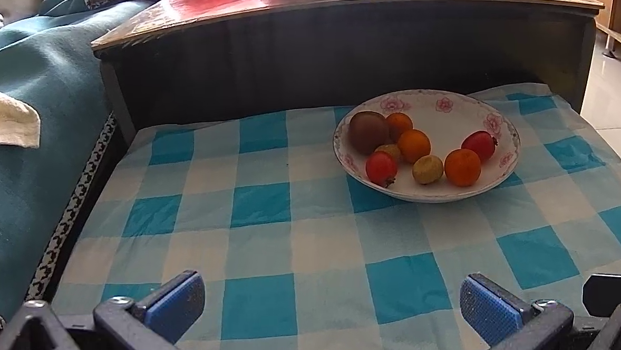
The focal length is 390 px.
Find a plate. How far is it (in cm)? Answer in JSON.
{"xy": [447, 116], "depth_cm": 42.0}
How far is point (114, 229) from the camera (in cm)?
34.5
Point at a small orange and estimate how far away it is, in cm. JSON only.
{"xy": [461, 164], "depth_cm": 33.2}
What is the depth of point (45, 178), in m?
0.296
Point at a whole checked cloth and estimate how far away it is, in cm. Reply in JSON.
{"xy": [332, 281], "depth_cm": 29.2}
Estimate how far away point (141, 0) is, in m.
0.662
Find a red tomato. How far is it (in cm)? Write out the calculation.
Position in the image: (382, 169)
Endpoints: (375, 184), (387, 153)
Apparent size = √((387 − 375)² + (184 − 153)²) = 33 px
Physical size ≈ 2.9 cm
Distance = focal length × physical size ÷ apparent size = 390 × 2.9 ÷ 33 = 34.3 cm
